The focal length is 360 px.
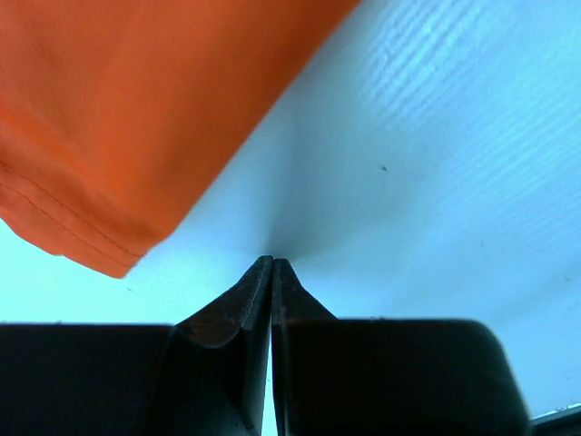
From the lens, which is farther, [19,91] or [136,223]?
[136,223]

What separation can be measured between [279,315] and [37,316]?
0.184 meters

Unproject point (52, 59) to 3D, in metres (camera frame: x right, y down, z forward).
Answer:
(-0.071, -0.046, 0.102)

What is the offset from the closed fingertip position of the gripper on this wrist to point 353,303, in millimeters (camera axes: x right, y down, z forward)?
(34, 23, 13)

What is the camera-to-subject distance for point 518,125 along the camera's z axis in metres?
0.106

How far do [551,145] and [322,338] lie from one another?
0.376ft

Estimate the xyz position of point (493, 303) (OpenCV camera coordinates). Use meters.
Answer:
(0.089, 0.039, 0.155)

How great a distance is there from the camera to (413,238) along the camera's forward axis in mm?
136

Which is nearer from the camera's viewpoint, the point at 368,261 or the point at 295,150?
the point at 295,150

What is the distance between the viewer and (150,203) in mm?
127

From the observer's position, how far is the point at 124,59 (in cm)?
10.0

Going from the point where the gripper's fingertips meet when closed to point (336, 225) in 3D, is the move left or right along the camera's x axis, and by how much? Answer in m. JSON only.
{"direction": "right", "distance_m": 0.023}

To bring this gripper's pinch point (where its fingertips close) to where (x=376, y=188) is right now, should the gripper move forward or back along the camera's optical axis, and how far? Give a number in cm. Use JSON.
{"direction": "back", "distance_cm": 2.5}

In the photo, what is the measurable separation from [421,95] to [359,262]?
0.229ft

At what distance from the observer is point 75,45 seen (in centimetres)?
9.9

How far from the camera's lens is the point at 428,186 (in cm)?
12.2

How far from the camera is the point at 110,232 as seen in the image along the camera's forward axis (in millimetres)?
132

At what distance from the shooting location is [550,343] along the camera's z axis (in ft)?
0.549

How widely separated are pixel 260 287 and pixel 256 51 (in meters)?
0.067

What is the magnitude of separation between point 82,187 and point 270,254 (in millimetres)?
75

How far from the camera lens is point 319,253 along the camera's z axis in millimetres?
146

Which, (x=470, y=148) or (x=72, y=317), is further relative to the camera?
(x=72, y=317)

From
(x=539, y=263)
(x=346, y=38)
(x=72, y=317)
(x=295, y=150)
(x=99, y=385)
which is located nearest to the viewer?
(x=99, y=385)

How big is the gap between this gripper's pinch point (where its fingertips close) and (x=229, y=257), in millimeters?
21

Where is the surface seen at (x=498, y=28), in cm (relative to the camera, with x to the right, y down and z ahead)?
(5.4, -4.9, 9.2)

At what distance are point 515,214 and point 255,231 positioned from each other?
0.096 m

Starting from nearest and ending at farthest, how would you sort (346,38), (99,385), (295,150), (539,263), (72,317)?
(99,385), (346,38), (295,150), (539,263), (72,317)
